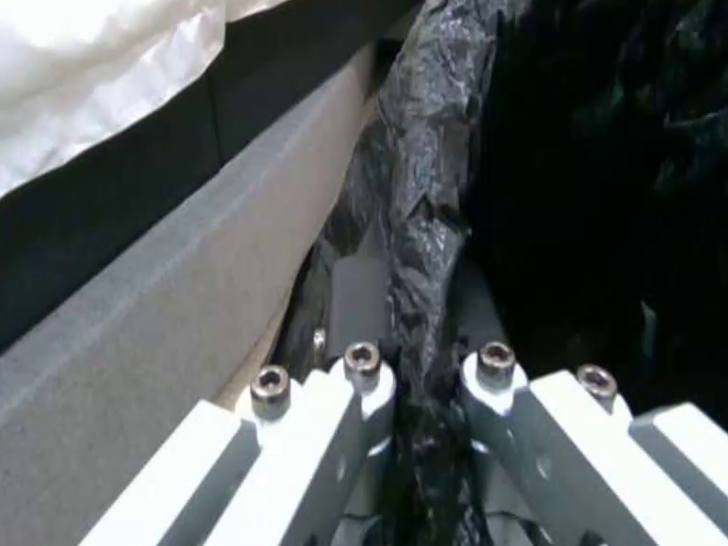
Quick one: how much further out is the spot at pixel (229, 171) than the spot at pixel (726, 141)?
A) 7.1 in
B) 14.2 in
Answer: B
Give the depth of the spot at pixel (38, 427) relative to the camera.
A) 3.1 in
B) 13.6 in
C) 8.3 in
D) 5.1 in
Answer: B
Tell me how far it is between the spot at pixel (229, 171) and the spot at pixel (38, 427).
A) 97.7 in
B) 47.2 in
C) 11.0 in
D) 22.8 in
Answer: C
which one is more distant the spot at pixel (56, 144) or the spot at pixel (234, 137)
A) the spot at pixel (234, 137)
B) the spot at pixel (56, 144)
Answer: A
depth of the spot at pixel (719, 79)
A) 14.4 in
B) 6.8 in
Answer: B
